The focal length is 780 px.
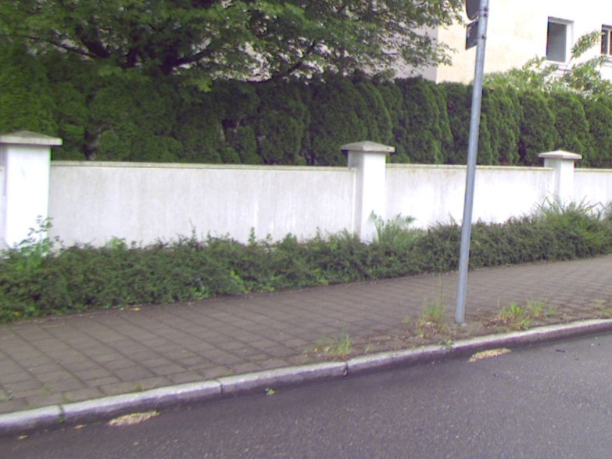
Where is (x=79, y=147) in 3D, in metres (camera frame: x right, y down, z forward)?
(-2.46, -0.89, 9.07)

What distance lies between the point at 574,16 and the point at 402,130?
10.7 m

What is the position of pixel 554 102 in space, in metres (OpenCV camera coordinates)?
(4.19, -2.04, 12.58)

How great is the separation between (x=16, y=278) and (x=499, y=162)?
23.5 ft

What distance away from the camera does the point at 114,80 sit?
27.8ft

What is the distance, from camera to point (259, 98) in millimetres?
9316

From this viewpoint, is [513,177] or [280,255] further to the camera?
[513,177]

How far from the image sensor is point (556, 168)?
11.8 meters

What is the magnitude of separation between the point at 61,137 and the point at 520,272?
5141 millimetres

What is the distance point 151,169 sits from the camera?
8.24m

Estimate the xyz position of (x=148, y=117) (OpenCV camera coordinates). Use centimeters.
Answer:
(-165, -115, 855)

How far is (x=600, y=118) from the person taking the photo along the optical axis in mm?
12776

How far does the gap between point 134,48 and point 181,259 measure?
336 centimetres

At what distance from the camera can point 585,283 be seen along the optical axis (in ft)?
26.9

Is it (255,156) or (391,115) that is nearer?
(255,156)

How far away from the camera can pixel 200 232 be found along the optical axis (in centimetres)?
859

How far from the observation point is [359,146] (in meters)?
9.48

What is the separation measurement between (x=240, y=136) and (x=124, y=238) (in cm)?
187

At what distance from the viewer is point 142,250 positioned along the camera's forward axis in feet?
26.3

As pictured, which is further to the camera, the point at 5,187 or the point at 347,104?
the point at 347,104

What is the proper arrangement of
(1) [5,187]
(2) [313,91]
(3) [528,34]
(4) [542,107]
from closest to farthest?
(1) [5,187], (2) [313,91], (4) [542,107], (3) [528,34]

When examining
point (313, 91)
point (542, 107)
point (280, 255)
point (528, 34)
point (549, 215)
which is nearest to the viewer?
point (280, 255)

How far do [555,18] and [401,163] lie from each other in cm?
1099
